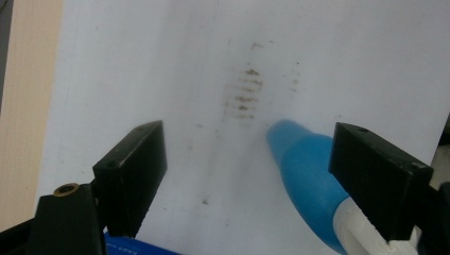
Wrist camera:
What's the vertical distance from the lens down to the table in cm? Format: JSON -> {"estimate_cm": 30}
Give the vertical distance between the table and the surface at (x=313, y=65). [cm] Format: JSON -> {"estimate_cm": 0}
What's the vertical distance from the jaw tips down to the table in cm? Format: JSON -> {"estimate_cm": 18}
